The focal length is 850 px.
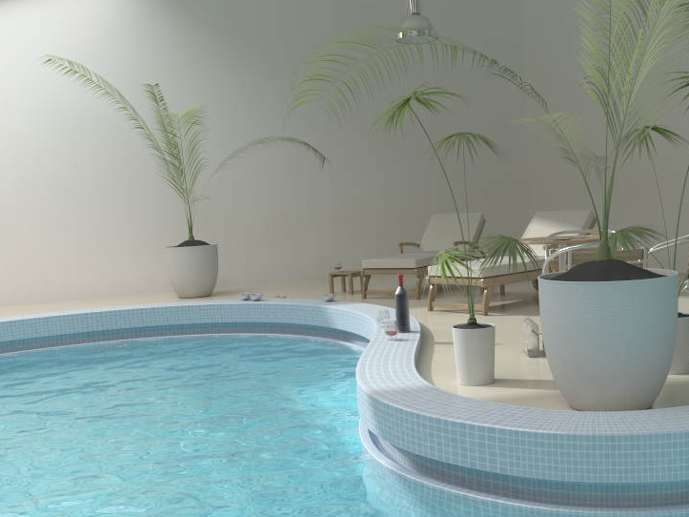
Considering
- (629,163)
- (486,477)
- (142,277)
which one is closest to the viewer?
(486,477)

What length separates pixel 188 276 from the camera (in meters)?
10.5

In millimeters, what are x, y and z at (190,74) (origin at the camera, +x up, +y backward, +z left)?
(2445, -11575, 2056)

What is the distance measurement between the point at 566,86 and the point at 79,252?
7058 millimetres

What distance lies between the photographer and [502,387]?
4598 millimetres

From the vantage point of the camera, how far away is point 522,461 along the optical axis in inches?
137

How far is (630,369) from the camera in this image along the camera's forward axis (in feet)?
12.3

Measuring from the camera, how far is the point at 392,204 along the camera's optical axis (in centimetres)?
1251

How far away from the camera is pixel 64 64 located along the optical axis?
1110 centimetres

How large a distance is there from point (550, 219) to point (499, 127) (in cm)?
454

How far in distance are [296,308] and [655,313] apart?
17.1 ft

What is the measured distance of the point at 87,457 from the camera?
471 cm

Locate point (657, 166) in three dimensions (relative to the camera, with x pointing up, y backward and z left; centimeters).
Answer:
(112, -1020, -382)

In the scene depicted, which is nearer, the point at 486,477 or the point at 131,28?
the point at 486,477

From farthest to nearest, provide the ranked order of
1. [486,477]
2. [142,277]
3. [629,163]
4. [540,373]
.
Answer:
[142,277], [629,163], [540,373], [486,477]

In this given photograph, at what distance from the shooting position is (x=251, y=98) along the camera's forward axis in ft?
38.8

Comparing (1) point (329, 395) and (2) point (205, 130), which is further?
(2) point (205, 130)

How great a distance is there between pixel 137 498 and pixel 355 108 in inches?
355

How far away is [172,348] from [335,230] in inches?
173

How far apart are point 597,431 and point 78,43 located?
9590 millimetres

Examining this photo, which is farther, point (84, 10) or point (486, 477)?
point (84, 10)

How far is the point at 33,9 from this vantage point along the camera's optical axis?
432 inches

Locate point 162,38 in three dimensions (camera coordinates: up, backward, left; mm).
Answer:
(2885, -11450, 2388)
